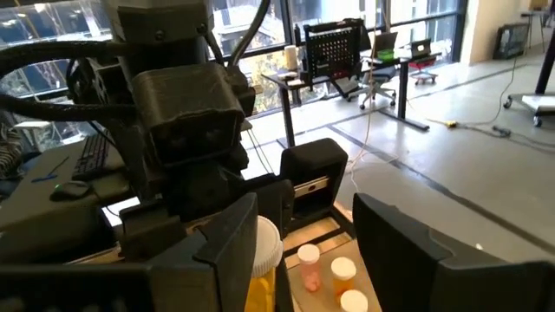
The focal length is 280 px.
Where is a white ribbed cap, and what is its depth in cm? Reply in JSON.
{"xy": [309, 251], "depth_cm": 34.2}
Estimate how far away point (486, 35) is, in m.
4.362
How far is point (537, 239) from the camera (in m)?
1.531
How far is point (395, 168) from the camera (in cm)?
233.1
